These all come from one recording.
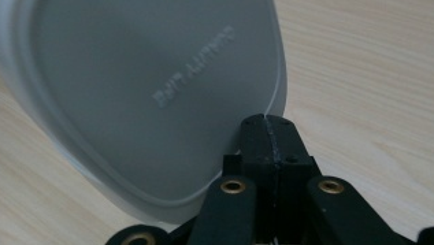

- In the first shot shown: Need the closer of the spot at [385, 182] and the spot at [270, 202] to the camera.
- The spot at [270, 202]
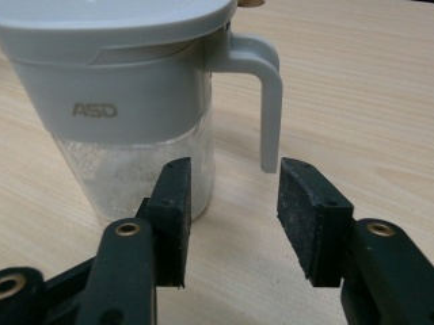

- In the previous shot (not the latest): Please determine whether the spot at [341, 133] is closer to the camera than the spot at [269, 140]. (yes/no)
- No
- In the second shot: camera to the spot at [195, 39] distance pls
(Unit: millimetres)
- ~105 mm
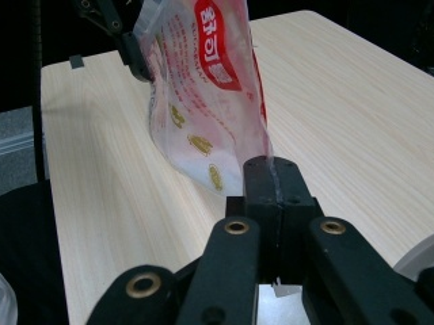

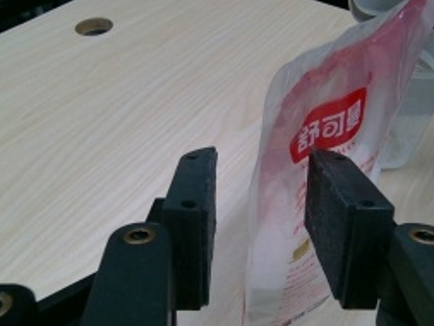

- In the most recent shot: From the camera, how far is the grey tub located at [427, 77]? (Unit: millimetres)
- ~252 mm
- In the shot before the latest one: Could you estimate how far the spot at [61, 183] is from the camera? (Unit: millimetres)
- ~356 mm
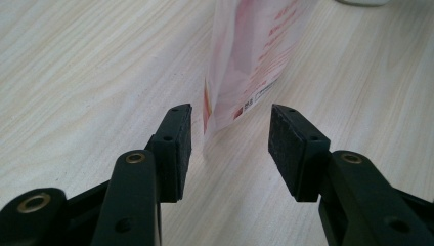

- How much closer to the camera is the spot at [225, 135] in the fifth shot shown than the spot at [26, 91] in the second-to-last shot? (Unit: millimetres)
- 253 mm
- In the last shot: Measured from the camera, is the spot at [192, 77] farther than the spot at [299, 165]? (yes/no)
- Yes
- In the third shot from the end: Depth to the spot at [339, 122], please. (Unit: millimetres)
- ~403 mm
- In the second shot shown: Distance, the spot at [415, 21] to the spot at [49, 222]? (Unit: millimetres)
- ~436 mm
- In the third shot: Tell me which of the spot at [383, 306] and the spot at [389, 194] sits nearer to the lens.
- The spot at [383, 306]
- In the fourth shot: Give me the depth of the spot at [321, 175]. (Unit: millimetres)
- ~95 mm
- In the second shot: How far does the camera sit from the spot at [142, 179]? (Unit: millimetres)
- ~137 mm
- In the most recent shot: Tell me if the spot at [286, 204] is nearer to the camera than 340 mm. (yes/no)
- Yes
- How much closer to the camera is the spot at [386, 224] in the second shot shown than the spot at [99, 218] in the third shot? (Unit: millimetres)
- 249 mm
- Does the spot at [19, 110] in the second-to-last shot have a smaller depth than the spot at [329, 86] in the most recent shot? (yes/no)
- No
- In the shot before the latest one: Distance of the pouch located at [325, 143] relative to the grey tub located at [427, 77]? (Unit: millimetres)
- ~191 mm
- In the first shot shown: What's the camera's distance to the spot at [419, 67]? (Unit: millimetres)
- ~255 mm
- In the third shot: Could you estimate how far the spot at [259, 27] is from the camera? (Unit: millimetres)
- ~619 mm
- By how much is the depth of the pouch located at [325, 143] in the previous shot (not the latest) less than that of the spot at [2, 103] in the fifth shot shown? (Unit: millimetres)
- 49 mm
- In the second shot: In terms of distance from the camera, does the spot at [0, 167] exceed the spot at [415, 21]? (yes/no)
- No
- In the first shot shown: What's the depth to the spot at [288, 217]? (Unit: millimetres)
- ~78 mm
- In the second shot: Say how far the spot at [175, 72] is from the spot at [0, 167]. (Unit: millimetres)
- ~177 mm
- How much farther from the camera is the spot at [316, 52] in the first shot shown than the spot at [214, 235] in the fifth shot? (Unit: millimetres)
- 144 mm
